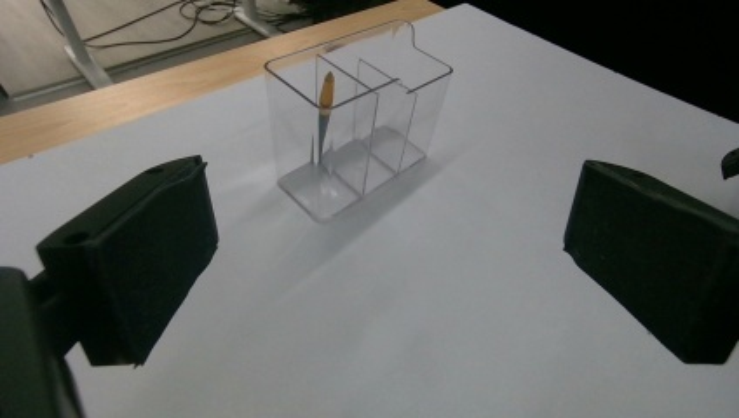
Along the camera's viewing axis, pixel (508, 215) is 30.8 cm out.
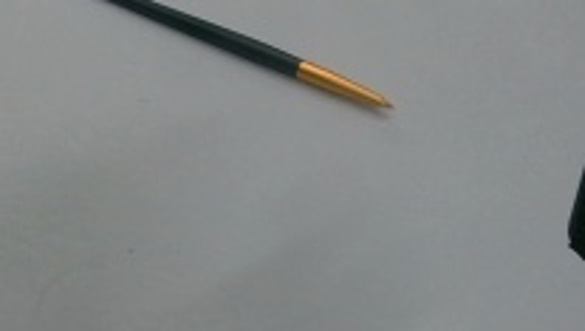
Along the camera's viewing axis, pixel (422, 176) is 23.0 cm out.
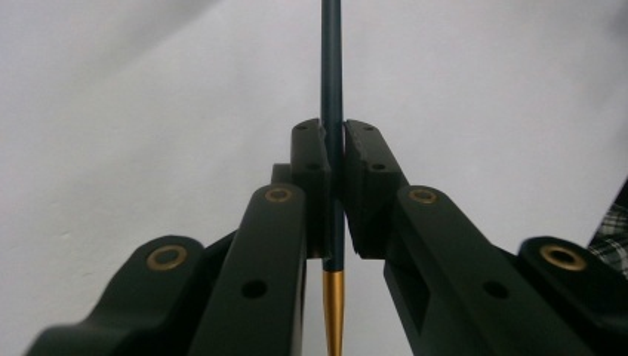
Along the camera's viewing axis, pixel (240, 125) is 16.7 cm out.
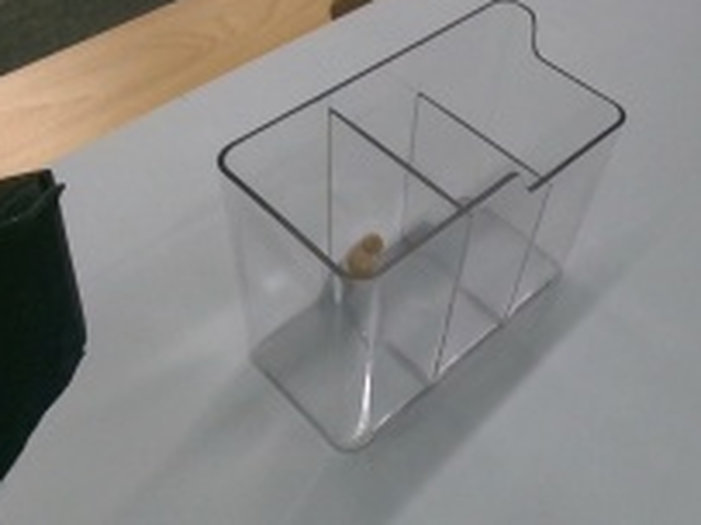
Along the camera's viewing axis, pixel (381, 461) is 26.0 cm out.
